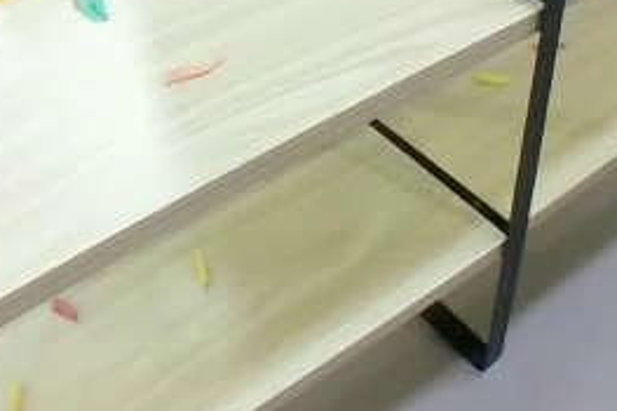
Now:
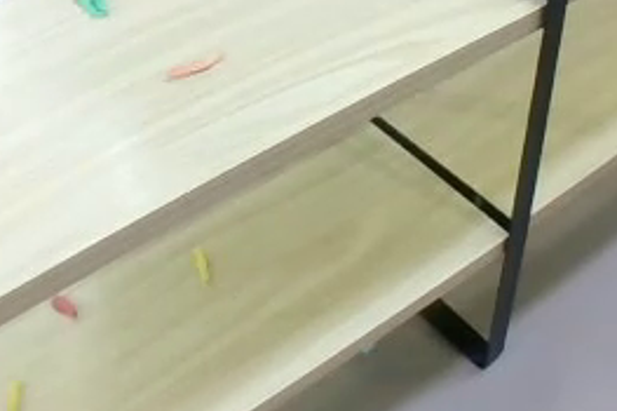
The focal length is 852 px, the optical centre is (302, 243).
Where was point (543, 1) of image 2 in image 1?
[540, 4]
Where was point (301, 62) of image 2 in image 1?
[300, 65]
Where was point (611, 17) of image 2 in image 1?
[609, 20]
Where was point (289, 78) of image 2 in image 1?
[288, 81]
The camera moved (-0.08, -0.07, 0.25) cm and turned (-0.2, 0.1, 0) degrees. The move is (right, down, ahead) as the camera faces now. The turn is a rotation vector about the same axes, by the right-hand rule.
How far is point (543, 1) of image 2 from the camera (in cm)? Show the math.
Match in image 1: (540, 4)
Lens distortion: too large to triangulate
Estimated depth: about 40.7 cm
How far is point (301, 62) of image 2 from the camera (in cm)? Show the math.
Match in image 1: (300, 65)
Lens distortion: small
With the camera's turn undone = (300, 65) rotated by (0.2, -0.1, 0) degrees = (299, 62)
Parallax in x = 299 - 301 = -2 px, too small to triangulate
Estimated depth: about 38.3 cm
